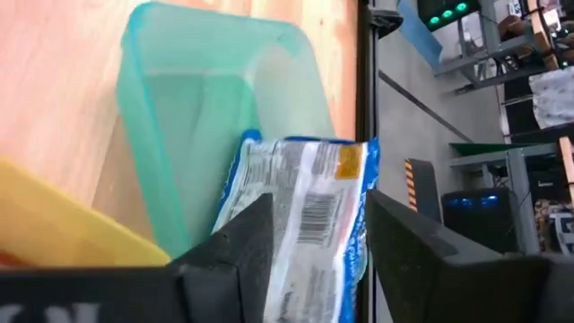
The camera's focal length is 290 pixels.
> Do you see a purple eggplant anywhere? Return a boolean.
false
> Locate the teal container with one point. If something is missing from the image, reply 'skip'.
[193, 135]
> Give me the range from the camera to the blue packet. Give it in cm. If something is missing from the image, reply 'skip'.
16.8
